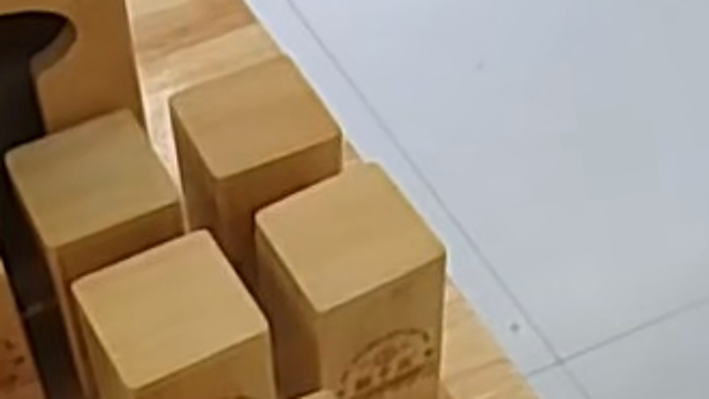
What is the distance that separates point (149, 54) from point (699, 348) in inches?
40.27

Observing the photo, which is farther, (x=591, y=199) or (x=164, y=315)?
(x=591, y=199)

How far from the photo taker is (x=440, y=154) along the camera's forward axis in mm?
1581

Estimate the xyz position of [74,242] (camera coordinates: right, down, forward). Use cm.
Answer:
(-8.2, 1.3, 38.8)

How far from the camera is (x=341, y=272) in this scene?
0.377 metres

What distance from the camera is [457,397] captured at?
1.471 feet

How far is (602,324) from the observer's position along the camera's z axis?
4.903 ft

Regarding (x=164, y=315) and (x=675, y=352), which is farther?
(x=675, y=352)

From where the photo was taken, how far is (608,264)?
150.5 cm

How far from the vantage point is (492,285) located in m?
1.382

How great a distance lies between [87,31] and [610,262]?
3.837ft

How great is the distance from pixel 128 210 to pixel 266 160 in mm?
44

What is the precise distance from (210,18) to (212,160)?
185mm

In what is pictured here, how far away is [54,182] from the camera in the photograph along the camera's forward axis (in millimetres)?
405

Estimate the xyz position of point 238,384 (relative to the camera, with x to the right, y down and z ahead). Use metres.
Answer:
(-0.033, 0.052, 0.376)

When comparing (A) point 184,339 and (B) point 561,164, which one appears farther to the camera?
(B) point 561,164

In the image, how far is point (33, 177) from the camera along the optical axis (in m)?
0.406

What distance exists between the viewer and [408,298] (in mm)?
385

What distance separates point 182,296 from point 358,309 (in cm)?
5.0

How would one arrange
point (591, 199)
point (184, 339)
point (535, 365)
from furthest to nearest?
1. point (591, 199)
2. point (535, 365)
3. point (184, 339)

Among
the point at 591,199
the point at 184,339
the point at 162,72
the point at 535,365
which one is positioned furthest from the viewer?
the point at 591,199

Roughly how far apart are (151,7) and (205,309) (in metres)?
0.248

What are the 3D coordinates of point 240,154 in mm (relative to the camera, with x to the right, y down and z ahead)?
(-35, -14, 408)
